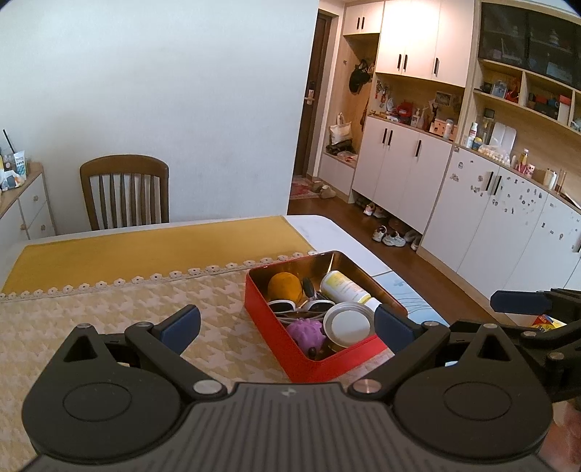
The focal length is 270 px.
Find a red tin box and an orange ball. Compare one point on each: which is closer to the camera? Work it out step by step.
Red tin box: pixel (268, 326), depth ~ 34.1 cm
Orange ball: pixel (285, 286), depth ~ 38.7 cm
Depths: 34.1 < 38.7
Answer: red tin box
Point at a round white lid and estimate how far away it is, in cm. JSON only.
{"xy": [348, 322], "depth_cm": 34.8}
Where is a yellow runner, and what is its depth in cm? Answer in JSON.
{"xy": [145, 247], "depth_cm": 49.3}
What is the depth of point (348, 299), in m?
0.390
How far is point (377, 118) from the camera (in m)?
2.258
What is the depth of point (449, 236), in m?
1.818
